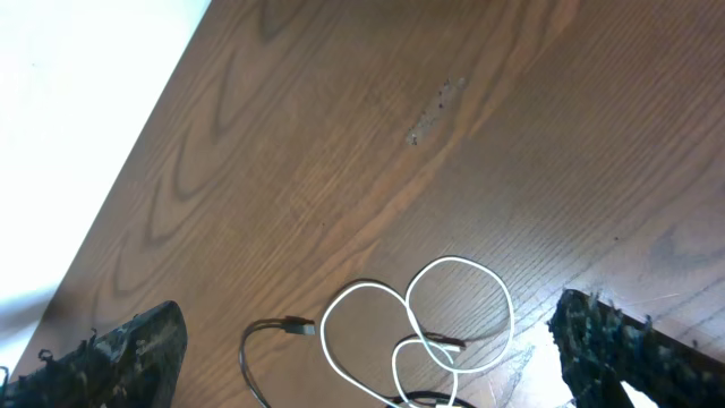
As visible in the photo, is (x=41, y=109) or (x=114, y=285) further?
(x=114, y=285)

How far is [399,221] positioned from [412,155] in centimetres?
7.1

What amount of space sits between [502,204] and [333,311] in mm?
223

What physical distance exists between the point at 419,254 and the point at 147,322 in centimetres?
33.1

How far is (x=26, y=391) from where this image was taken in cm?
5.6

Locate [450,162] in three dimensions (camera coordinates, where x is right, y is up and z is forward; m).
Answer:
(0.092, 0.040, 0.372)

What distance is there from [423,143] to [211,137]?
0.890 feet

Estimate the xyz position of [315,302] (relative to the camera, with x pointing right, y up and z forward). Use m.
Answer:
(-0.052, -0.119, 0.438)

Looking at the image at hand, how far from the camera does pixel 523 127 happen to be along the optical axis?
1.136 ft

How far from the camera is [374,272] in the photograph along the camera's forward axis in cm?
41.0

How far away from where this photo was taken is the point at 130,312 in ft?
1.80

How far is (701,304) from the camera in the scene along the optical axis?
1.019ft

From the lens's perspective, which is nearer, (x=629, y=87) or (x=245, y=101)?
(x=629, y=87)

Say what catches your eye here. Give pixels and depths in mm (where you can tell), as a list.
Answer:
- white cable (511, 314)
- black plug (297, 326): 450 mm

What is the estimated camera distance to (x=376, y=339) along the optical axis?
41.5 cm

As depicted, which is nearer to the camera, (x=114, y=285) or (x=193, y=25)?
(x=193, y=25)

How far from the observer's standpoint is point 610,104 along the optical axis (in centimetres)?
32.1

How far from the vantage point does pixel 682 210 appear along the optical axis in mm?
309
